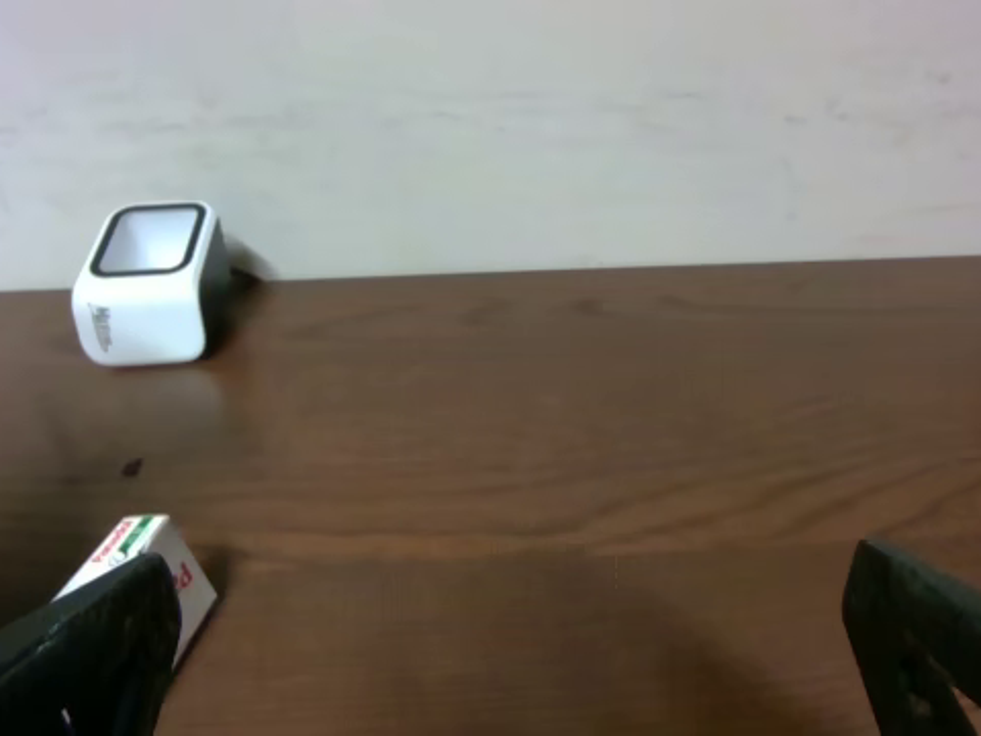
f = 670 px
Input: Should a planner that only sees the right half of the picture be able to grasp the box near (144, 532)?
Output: no
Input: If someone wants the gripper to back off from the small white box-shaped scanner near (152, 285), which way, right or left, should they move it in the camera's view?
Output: right
